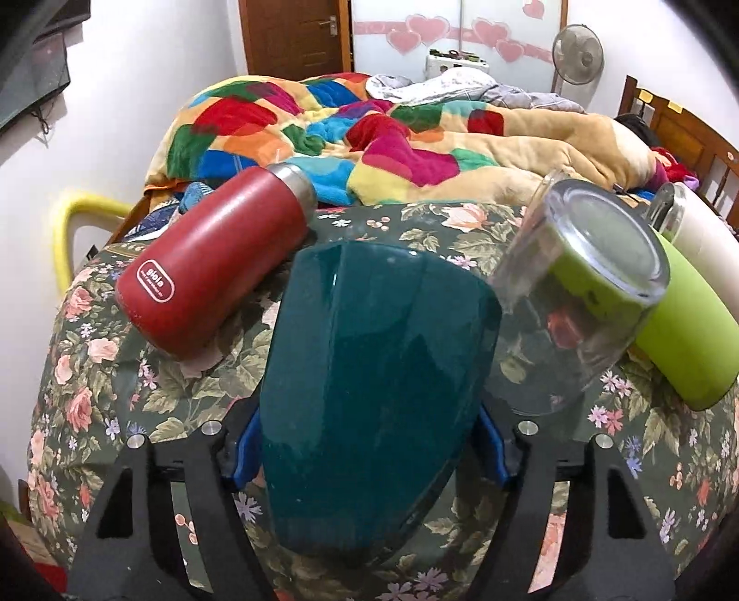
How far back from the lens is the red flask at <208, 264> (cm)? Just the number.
11.6
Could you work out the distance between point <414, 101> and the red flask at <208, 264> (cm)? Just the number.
70.7
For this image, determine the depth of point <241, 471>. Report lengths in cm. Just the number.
6.1
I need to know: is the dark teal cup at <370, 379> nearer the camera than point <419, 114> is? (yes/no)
Yes
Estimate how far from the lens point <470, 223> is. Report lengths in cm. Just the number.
18.2
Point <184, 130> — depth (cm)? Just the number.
41.9
